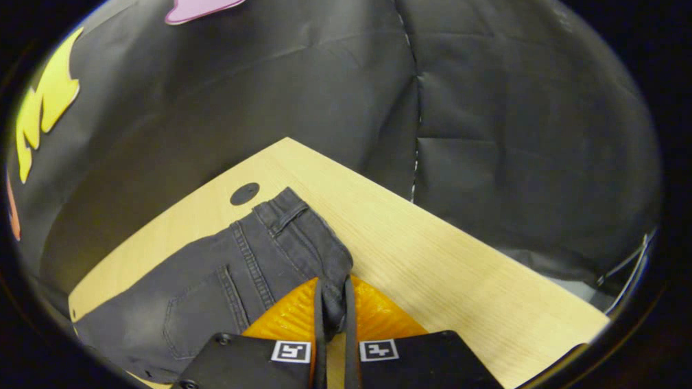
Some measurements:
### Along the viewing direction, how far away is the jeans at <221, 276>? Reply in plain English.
From the lens, the jeans at <221, 276> is about 185 millimetres away.

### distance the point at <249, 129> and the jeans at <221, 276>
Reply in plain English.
distance from the point at <249, 129> to the jeans at <221, 276> is roughly 350 millimetres

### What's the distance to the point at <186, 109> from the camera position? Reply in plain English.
Looking through the camera, the point at <186, 109> is about 299 millimetres away.

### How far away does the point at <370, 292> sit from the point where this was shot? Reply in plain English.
Seen from the camera, the point at <370, 292> lies at a depth of 113 millimetres.

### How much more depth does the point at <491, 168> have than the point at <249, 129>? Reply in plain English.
From the viewpoint, the point at <491, 168> is farther than the point at <249, 129> by approximately 147 millimetres.

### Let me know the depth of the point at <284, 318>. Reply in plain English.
In camera coordinates, the point at <284, 318> has a depth of 84 millimetres.

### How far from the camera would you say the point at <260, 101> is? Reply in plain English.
The camera sees the point at <260, 101> at a depth of 395 millimetres.

